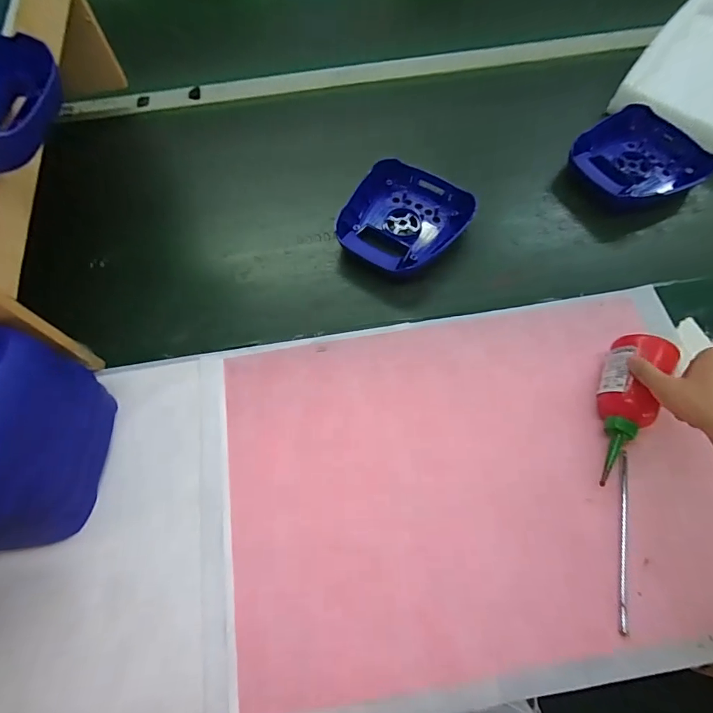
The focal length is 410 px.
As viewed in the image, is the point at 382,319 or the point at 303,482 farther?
the point at 382,319

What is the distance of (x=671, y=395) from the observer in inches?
14.58

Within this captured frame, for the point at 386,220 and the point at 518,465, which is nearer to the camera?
the point at 518,465

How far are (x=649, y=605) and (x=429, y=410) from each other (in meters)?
0.280

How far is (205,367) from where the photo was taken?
1.673ft

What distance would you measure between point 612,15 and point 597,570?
1.587 m

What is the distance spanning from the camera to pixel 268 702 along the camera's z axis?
1.208 feet

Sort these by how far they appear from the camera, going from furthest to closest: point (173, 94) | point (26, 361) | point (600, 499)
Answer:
1. point (173, 94)
2. point (600, 499)
3. point (26, 361)

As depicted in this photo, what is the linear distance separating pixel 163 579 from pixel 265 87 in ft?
2.783

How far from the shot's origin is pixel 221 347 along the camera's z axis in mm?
540

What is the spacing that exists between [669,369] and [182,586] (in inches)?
22.33

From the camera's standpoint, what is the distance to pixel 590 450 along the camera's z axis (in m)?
0.453

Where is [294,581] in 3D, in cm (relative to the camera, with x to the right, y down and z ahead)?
(-6.5, 23.6, 42.0)

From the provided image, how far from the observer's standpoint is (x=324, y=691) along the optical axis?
381mm

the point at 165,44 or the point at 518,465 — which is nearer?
the point at 518,465

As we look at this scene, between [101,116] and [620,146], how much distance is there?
2.878 feet

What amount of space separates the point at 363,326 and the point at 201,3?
3.859 feet

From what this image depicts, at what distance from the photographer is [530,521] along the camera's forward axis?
1.430 ft

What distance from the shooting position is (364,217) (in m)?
0.621

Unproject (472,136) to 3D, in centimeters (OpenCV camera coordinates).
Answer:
(23.6, -44.7, 85.4)

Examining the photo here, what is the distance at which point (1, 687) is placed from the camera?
37.0 cm

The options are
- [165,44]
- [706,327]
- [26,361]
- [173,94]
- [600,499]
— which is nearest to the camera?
[26,361]

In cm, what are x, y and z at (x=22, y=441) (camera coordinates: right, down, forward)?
(-29.9, 7.6, 35.7)
